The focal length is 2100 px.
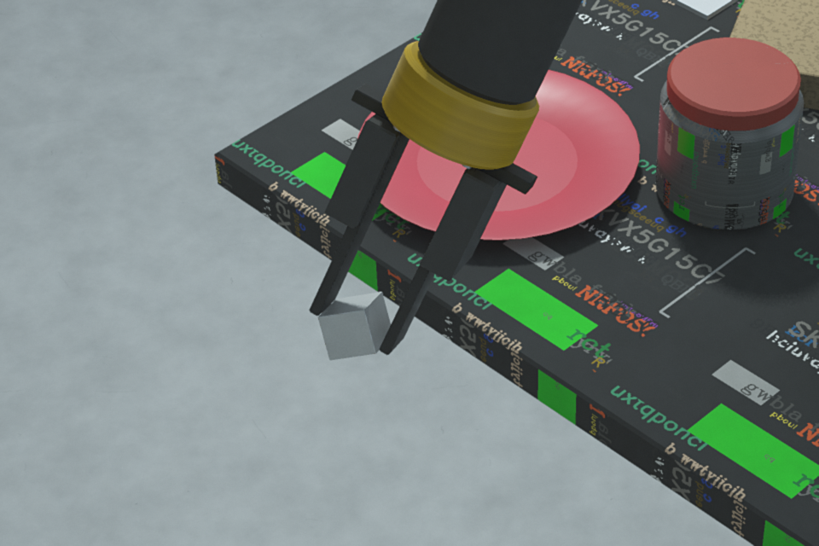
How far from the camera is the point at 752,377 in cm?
124.5

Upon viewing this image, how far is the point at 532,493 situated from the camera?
2235mm

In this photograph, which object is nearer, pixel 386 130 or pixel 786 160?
pixel 386 130

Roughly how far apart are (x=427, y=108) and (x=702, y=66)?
46.0cm

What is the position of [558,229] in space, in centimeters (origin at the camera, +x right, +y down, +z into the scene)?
(9.4, -2.8, 133.0)

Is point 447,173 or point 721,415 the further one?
point 447,173

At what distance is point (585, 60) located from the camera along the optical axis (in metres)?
1.489

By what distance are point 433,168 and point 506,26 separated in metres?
0.519

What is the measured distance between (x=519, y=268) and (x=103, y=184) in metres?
1.409

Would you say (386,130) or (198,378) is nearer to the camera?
(386,130)

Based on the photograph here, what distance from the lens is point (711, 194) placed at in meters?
1.321

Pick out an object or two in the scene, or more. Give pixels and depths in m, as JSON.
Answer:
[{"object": "jar", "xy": [728, 134], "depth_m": 1.292}]

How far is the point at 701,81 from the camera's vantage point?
1.307 meters

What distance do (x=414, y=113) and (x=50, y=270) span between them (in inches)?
66.56

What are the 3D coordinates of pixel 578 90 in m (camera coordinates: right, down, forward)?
(0.116, -0.126, 1.441)

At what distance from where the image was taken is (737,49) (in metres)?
1.331

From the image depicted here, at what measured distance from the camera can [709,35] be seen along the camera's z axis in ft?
4.947

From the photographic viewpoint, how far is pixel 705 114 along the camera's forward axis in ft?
4.229
